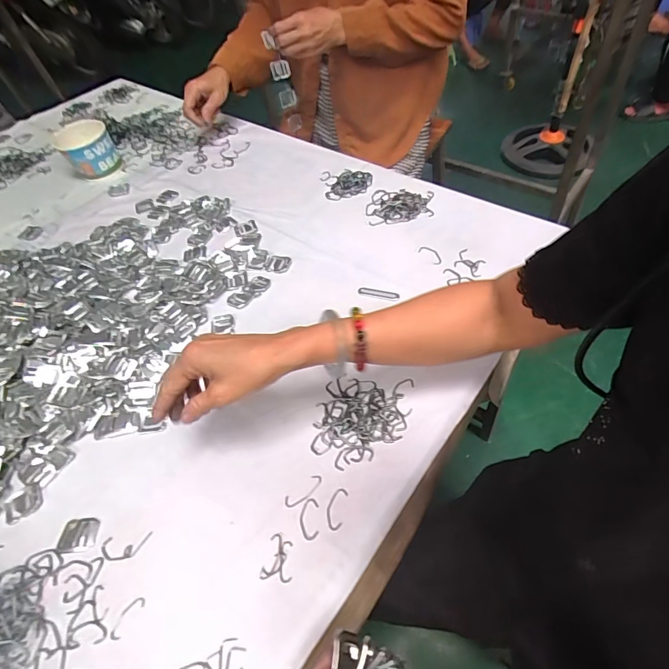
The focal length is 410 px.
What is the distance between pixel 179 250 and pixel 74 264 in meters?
0.153

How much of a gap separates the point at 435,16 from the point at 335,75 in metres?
0.215

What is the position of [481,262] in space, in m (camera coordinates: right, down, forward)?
(0.211, -0.104, 0.564)

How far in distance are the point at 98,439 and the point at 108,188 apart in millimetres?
526

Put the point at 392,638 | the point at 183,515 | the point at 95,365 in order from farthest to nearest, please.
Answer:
the point at 392,638 > the point at 95,365 > the point at 183,515

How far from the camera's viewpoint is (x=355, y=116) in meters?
0.870

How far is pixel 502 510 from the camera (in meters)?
0.440

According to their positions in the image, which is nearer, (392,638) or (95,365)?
(95,365)

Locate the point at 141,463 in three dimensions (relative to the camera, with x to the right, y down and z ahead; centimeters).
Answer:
(-20.3, 13.8, 48.0)

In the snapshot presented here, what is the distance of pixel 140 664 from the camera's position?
36.9 centimetres

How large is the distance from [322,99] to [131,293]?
60.0 cm

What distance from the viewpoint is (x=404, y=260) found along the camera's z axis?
59.4cm

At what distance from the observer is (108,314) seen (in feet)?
1.977

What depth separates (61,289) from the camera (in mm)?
643

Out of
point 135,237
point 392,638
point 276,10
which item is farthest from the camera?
point 392,638

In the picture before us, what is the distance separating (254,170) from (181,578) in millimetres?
667

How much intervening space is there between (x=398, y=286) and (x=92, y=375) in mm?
397

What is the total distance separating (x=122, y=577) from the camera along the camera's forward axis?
41.5 cm

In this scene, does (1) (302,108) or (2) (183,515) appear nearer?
(2) (183,515)

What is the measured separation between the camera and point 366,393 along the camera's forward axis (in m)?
0.475

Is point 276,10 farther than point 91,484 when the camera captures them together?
Yes

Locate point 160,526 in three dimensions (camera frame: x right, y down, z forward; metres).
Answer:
(-0.167, 0.188, 0.437)

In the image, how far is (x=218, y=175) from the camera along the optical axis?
31.58 inches
